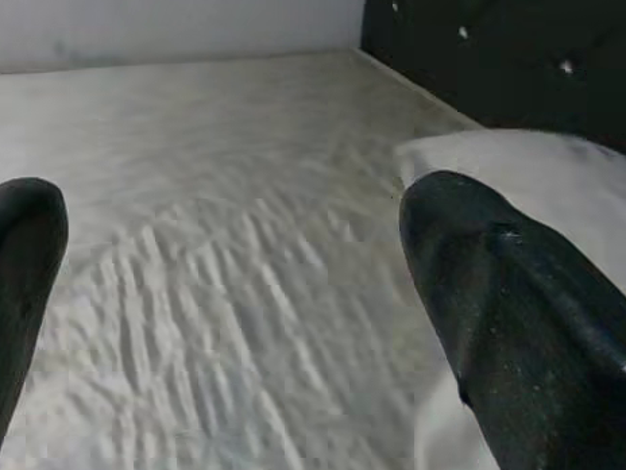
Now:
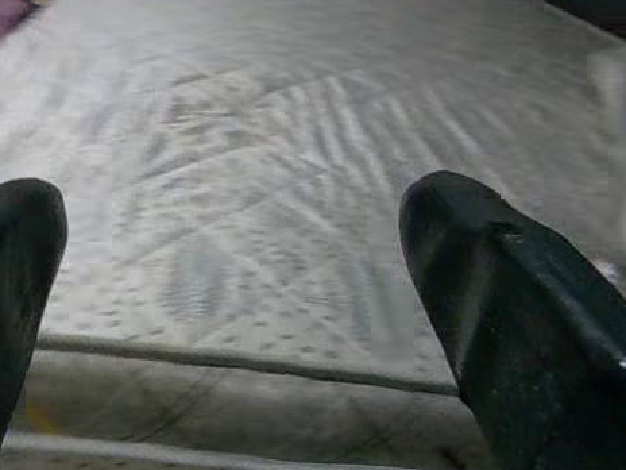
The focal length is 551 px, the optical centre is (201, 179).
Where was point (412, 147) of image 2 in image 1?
[225, 324]
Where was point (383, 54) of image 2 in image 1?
[205, 170]
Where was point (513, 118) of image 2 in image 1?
[329, 240]
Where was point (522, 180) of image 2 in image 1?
[334, 344]
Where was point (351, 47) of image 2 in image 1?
[172, 168]
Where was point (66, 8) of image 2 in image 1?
out of view
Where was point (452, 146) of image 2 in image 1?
[267, 308]
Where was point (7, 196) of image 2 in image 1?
on the gripper
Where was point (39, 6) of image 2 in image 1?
out of view
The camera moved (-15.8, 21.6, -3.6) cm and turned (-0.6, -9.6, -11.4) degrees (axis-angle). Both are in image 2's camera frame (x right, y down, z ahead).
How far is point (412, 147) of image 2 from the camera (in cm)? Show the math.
Match in image 1: (225, 324)
Lens distortion: small
Without the rotation = (225, 324) rotated by (0.6, 9.6, 11.4) degrees = (289, 331)
Disparity in y = 331 - 147 = 184 px
Pixels from centre = 331 - 179 = 152 px
Depth = (focal length * move down - pixels from centre * move ahead) / disparity = (551 * 21.6 - 152 * (-3.6)) / 184 = (11901.6 - (-547.2)) / 184 = 12448.8 / 184 = 67.7 cm
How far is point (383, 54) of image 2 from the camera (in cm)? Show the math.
Match in image 1: (205, 170)
Lens distortion: small
Without the rotation = (205, 170) rotated by (0.6, 9.6, 11.4) degrees = (300, 174)
Disparity in y = 174 - 54 = 120 px
Pixels from centre = 174 - 179 = -5 px
Depth = (focal length * move down - pixels from centre * move ahead) / disparity = (551 * 21.6 - (-5) * (-3.6)) / 120 = (11901.6 - 18) / 120 = 11883.6 / 120 = 99.0 cm
